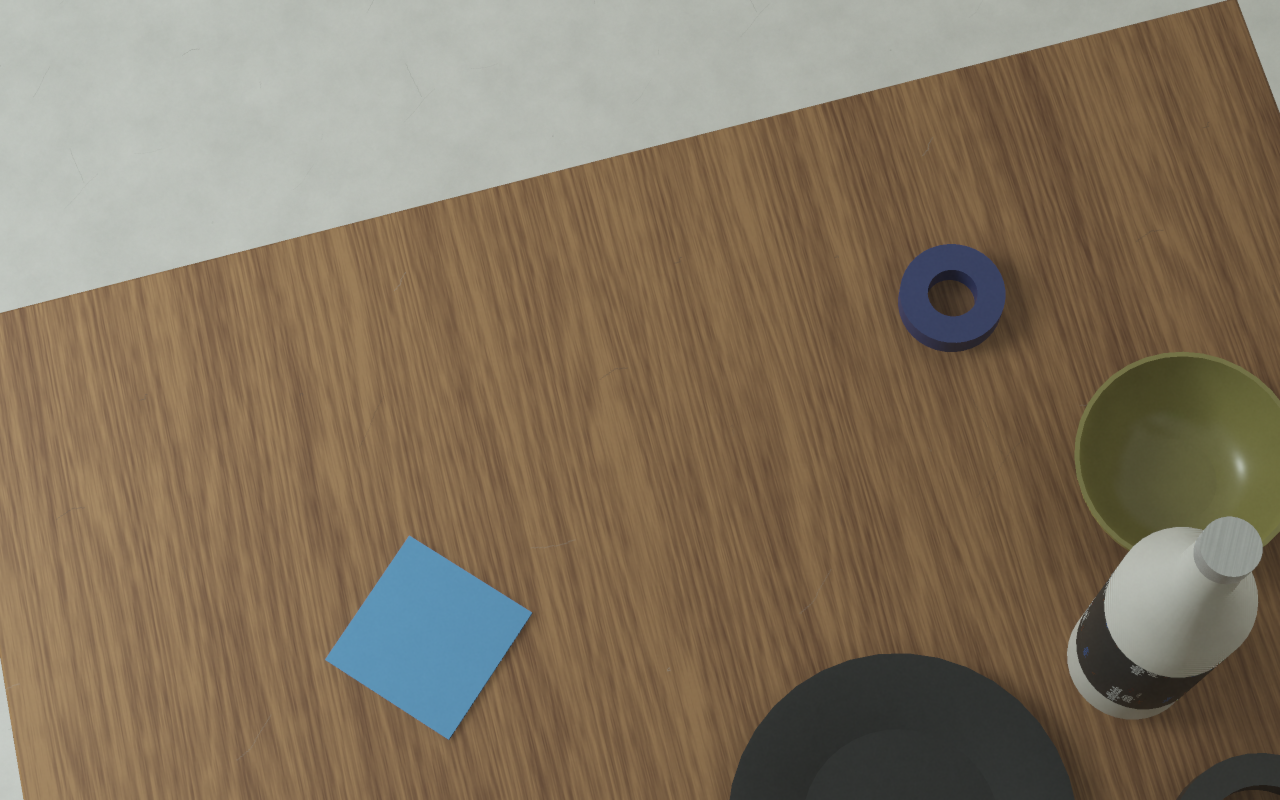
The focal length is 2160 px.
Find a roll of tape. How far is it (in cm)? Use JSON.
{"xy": [959, 270], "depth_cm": 139.5}
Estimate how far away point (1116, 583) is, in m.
1.160
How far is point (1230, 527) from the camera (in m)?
1.050
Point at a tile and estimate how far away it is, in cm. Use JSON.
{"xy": [429, 637], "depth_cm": 135.8}
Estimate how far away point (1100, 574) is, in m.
1.351
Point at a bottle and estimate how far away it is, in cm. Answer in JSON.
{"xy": [1166, 617], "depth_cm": 112.3}
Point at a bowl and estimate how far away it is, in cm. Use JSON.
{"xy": [1180, 448], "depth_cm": 136.8}
